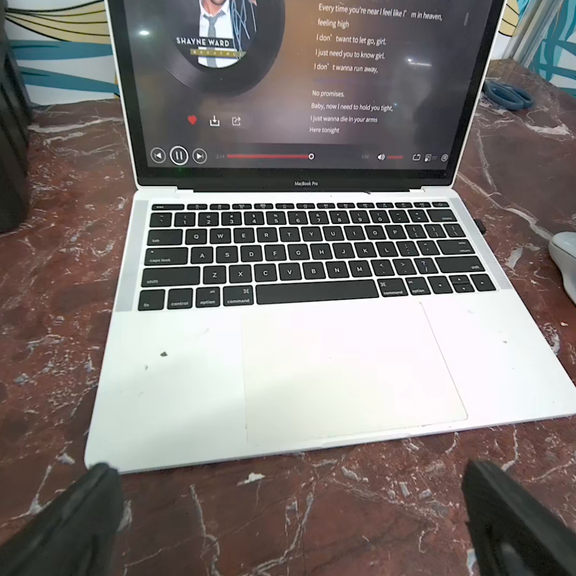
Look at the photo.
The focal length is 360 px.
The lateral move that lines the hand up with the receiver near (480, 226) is 7 inches right.
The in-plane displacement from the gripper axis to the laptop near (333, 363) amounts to 1 inch right and 3 inches down.
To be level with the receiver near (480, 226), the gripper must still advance 10 inches.
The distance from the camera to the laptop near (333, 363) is 9 inches.
